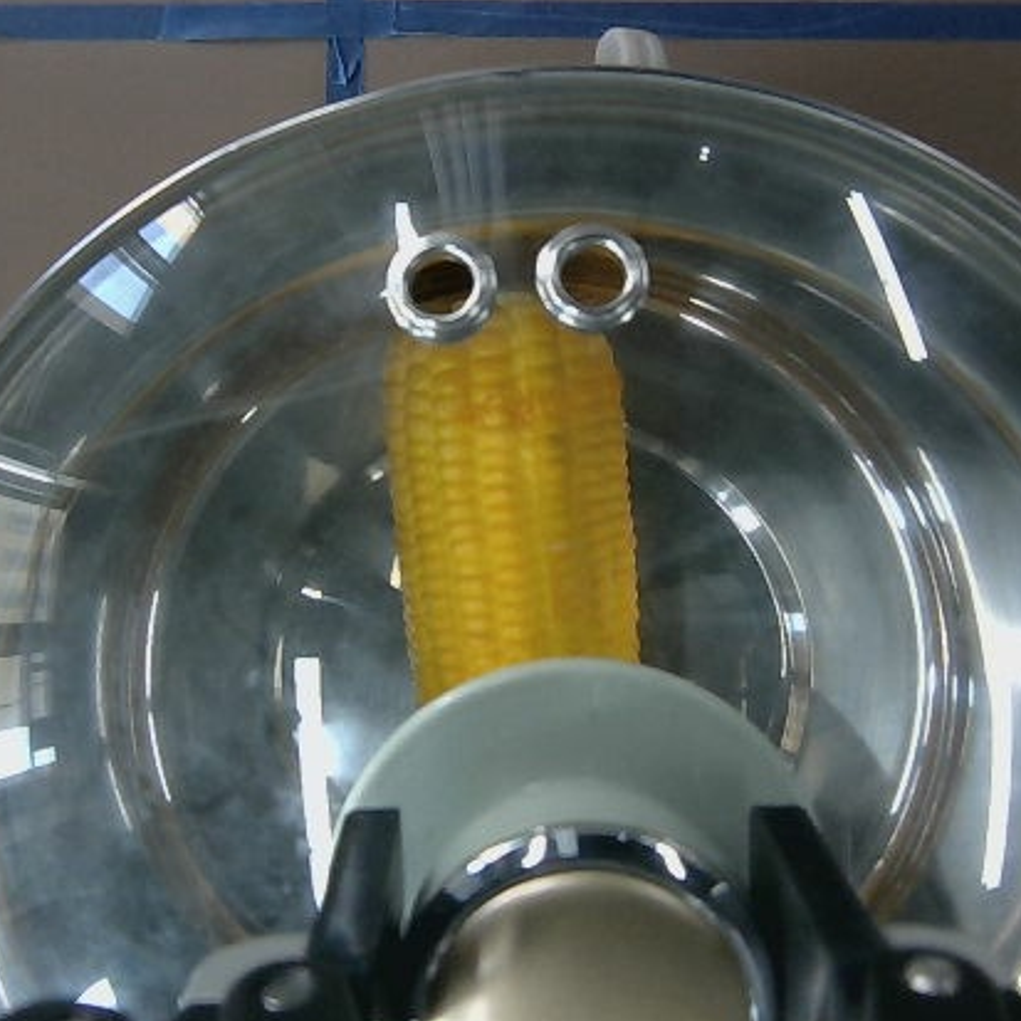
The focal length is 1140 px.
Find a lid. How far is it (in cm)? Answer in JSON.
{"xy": [953, 530], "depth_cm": 23.8}
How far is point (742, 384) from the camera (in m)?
0.263
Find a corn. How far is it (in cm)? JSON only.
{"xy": [508, 419], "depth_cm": 22.5}
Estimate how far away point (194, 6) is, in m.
0.311
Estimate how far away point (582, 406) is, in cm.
22.9
